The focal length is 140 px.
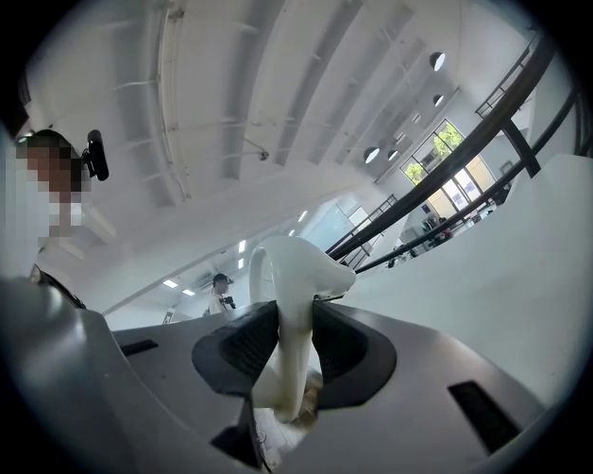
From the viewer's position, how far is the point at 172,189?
2105mm

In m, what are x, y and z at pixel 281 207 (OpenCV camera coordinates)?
(-0.385, -0.782, 3.708)

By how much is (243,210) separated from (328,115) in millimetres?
3501

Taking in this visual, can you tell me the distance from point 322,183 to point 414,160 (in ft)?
14.456

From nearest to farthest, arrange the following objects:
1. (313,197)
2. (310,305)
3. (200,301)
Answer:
1. (310,305)
2. (313,197)
3. (200,301)

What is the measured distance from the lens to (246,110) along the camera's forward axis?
79.97 inches

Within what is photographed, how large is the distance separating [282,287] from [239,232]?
317.0cm

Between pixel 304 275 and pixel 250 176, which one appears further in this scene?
pixel 250 176

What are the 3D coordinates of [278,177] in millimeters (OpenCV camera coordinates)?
(-534, -1738, 3954)

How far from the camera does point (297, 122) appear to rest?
2990mm

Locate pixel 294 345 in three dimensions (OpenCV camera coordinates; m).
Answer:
(-0.002, 0.089, 0.102)

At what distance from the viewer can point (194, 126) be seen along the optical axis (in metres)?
1.696

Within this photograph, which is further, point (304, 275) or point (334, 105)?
point (334, 105)

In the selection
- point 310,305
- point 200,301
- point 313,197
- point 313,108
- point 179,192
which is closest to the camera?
point 310,305

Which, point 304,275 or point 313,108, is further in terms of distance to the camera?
point 313,108

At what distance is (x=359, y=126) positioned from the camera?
3.918 meters

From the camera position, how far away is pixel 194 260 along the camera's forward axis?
2412 millimetres

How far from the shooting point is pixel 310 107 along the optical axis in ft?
9.038

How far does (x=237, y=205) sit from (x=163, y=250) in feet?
6.014

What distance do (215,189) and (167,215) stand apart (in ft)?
3.992

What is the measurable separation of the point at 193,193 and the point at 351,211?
17.923 ft

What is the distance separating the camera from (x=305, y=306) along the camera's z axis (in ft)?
0.343

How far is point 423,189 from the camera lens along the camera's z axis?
540mm
